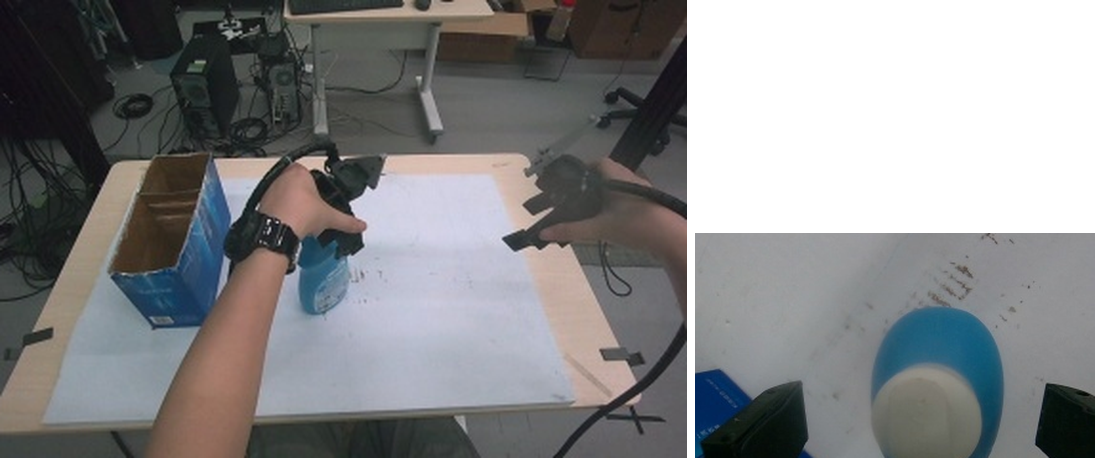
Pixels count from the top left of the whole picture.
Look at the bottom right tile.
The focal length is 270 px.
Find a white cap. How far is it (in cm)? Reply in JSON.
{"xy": [922, 417], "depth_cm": 6.9}
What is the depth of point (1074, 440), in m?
0.08
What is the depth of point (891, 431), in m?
0.07
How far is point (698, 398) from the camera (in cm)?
27.1
